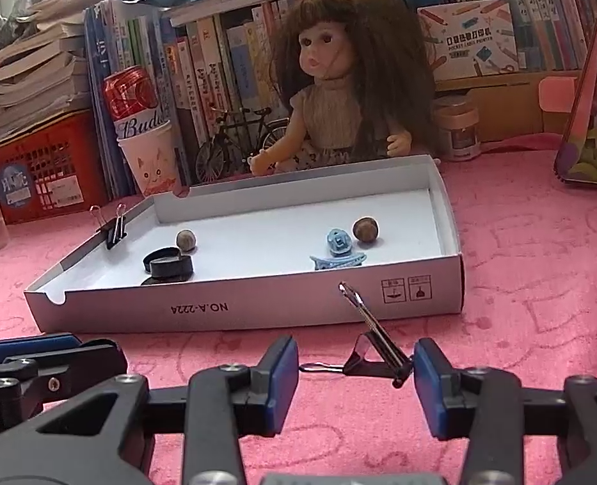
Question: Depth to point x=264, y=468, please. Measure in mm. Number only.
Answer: 180

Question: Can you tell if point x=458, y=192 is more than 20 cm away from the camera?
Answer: Yes

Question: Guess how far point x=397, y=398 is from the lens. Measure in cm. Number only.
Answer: 20

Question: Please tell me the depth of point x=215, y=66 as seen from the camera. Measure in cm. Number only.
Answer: 64

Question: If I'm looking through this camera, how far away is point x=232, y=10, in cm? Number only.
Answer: 61

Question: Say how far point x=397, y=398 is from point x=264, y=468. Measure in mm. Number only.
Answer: 67

